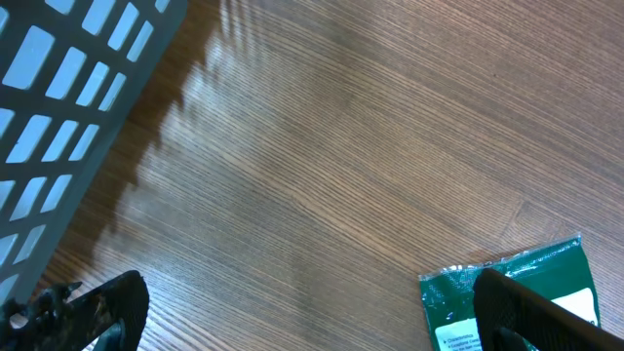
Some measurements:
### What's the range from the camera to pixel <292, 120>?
253 mm

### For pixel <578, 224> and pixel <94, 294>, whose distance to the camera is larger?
Pixel <578, 224>

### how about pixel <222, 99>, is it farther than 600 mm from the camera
No

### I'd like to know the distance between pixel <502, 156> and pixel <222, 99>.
231 mm

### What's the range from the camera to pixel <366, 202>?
254 mm

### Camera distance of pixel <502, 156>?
256 mm

